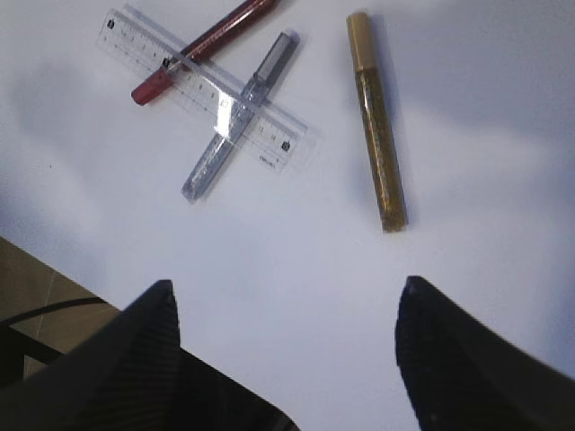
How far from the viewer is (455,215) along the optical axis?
266 millimetres

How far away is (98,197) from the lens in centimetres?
35.2

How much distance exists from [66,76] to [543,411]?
1.224 feet

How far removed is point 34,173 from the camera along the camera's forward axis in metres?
0.370

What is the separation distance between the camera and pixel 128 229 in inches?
13.64

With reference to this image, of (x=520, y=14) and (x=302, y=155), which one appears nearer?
(x=520, y=14)

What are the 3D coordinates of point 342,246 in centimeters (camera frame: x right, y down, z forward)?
(3.6, 3.2, 29.2)

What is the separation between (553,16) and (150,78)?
9.77 inches

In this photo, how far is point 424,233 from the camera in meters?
0.274

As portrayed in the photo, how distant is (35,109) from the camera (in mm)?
360

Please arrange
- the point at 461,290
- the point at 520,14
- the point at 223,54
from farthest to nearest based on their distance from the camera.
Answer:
the point at 223,54 > the point at 461,290 > the point at 520,14

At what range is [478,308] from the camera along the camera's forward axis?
270 millimetres

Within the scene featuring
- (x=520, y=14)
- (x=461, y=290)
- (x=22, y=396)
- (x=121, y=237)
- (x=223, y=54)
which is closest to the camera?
(x=22, y=396)

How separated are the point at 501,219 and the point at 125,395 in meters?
0.235

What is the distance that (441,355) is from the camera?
3.56 inches

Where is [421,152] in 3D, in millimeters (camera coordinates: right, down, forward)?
(80, -28, 267)

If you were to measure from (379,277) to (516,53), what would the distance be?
153 millimetres

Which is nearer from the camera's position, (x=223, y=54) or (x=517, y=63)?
(x=517, y=63)

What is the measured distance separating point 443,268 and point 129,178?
235mm

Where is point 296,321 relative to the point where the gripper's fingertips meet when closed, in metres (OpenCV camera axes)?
(0.006, 0.062, 0.190)

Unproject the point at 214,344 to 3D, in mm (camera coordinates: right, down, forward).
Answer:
(-57, 111, 336)

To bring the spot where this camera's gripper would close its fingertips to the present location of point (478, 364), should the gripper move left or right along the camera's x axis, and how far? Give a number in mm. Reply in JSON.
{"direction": "right", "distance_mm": 34}

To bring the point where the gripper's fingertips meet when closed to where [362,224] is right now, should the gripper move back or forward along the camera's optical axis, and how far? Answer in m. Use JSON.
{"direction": "forward", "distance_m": 0.164}

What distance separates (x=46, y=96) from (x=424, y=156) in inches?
11.58

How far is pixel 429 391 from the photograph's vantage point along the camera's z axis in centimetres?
9.8

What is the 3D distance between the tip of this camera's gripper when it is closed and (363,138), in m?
0.175
